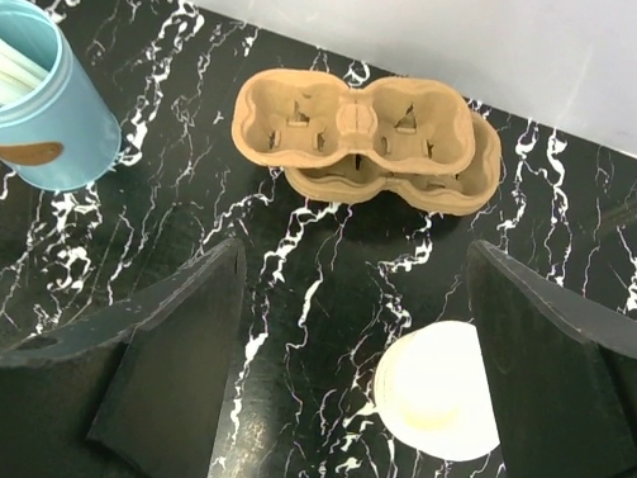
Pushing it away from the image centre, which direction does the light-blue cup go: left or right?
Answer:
left
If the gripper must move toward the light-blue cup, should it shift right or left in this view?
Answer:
left
